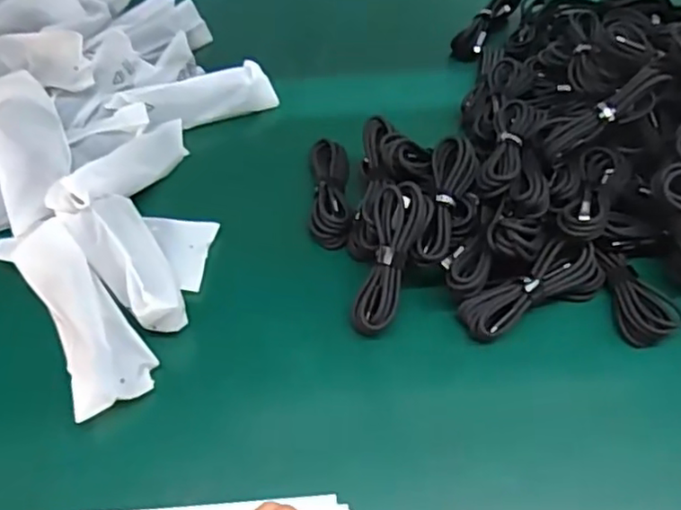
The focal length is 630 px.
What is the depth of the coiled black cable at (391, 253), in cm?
45.7
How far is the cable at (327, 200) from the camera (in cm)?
53.1
